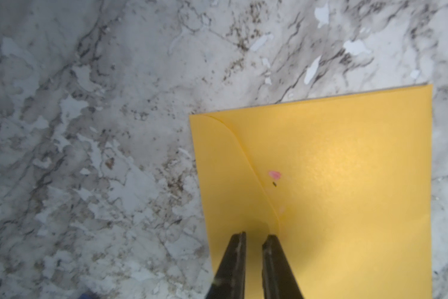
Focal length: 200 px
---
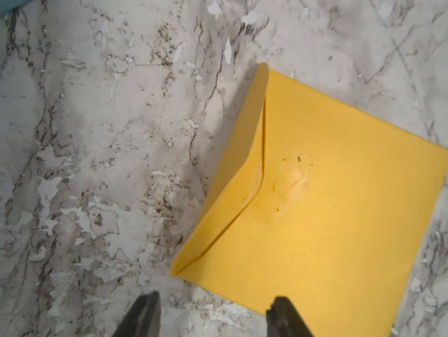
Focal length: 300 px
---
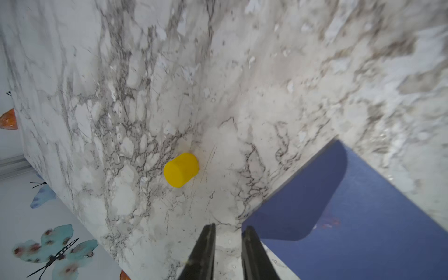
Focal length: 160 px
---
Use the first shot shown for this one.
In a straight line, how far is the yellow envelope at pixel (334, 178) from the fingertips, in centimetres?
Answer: Approximately 4.8 cm.
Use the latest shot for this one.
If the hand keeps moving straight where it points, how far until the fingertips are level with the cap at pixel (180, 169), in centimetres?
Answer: It's 5.7 cm.
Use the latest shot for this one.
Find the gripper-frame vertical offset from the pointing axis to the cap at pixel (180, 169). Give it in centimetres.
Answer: Approximately 0.2 cm up.
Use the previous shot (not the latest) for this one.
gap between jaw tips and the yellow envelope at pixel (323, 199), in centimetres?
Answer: Close to 7.9 cm.
